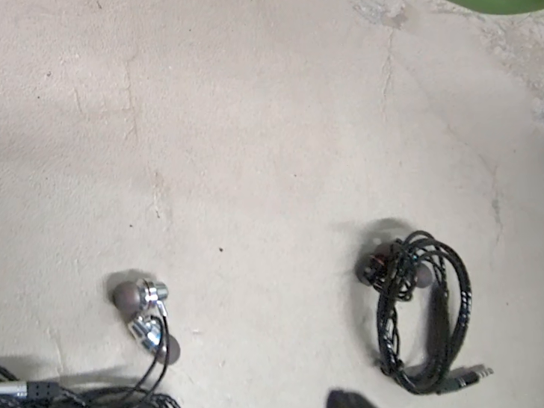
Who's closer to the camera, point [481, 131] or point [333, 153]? point [333, 153]
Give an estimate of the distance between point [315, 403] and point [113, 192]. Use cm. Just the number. 12.8
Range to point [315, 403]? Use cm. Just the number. 25.9
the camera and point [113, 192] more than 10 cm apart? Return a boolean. True
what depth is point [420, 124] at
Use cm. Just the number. 34.4
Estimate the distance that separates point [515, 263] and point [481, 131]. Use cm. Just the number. 7.5
